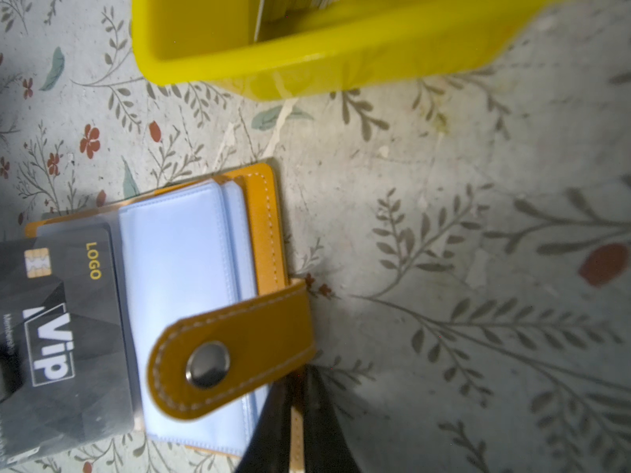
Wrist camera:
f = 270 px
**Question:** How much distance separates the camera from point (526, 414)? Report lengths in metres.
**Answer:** About 0.076 metres.

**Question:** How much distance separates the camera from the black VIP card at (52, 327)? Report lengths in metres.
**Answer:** About 0.106 metres.

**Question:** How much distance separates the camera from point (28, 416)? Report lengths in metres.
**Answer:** About 0.104 metres.

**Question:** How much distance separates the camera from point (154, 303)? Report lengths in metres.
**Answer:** About 0.107 metres.

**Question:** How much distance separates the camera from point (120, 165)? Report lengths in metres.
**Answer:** About 0.124 metres.

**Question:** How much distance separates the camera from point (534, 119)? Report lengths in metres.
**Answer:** About 0.071 metres.

